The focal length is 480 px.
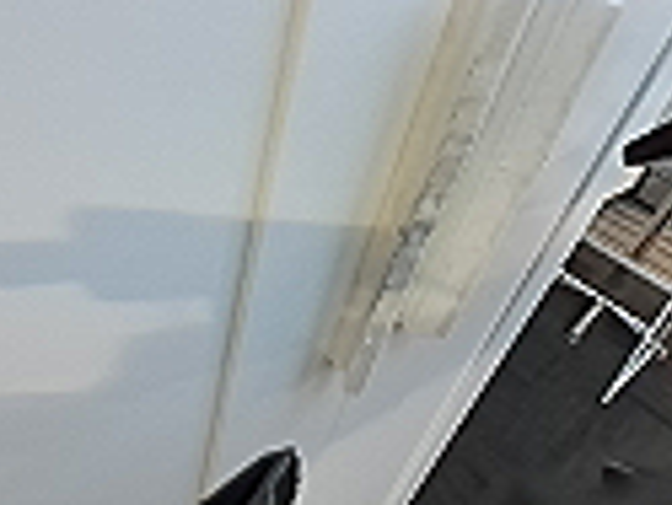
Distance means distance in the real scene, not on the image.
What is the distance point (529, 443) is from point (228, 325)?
4.620 feet

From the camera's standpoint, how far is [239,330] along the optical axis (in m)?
0.20

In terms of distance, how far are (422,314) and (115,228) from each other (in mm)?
208

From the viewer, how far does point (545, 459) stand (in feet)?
4.34

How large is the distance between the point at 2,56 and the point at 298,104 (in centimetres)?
8.0

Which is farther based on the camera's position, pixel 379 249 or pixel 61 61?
pixel 379 249

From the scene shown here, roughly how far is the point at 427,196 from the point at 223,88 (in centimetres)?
9.6

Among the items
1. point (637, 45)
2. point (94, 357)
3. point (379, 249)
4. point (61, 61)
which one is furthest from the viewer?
point (637, 45)

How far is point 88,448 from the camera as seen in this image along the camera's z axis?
18.0cm

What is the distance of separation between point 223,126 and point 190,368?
0.10 m

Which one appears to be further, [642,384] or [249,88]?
[642,384]

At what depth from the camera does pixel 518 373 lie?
5.205 ft

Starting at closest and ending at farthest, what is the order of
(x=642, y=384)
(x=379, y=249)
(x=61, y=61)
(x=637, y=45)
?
(x=61, y=61) < (x=379, y=249) < (x=637, y=45) < (x=642, y=384)

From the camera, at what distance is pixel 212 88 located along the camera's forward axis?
0.13 meters

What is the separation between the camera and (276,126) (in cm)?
15.5

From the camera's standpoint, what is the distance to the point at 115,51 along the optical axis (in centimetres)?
10.9

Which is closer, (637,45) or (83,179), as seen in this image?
(83,179)

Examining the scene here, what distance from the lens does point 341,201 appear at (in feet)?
0.66

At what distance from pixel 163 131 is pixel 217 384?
0.413 ft

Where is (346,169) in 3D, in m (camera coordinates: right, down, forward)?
(0.004, -0.033, 0.190)

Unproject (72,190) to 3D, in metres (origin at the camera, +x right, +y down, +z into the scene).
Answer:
(-0.064, -0.015, 0.120)

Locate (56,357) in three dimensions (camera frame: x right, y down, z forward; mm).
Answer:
(-83, 31, 146)

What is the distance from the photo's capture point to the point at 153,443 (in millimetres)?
208
